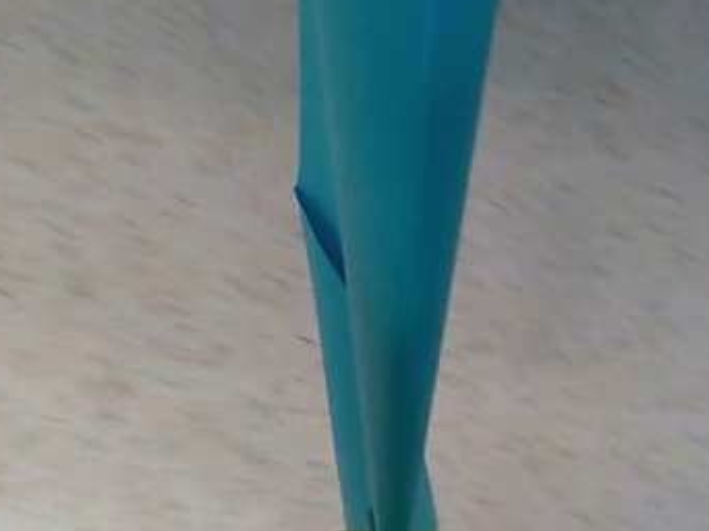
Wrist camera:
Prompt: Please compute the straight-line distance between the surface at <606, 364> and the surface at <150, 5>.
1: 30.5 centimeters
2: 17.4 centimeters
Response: 2: 17.4 centimeters

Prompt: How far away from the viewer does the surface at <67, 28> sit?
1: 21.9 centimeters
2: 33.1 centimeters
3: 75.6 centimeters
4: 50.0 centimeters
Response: 1: 21.9 centimeters

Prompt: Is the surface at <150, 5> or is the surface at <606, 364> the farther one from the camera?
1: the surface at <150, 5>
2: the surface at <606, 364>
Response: 2: the surface at <606, 364>

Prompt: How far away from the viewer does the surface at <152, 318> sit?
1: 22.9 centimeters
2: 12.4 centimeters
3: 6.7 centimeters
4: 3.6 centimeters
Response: 1: 22.9 centimeters

